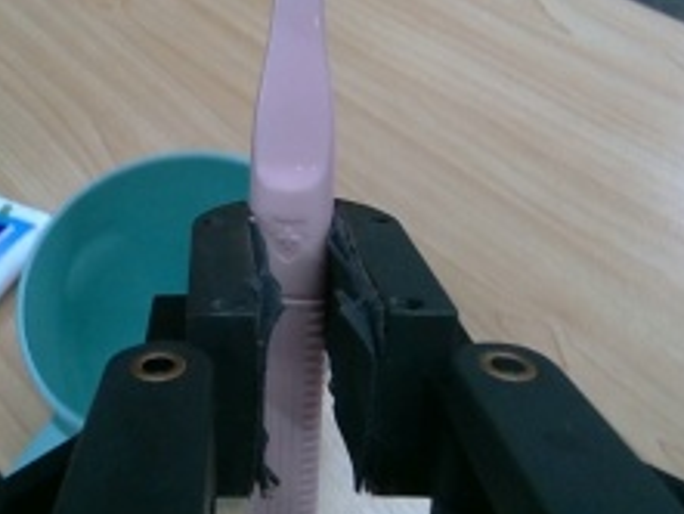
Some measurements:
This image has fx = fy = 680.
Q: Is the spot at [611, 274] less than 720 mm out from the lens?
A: yes
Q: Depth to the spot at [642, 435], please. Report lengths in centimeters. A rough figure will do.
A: roughly 26 cm
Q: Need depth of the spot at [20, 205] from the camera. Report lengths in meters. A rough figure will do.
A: roughly 0.29 m
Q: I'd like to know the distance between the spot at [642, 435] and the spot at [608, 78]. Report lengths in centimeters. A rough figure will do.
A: roughly 18 cm
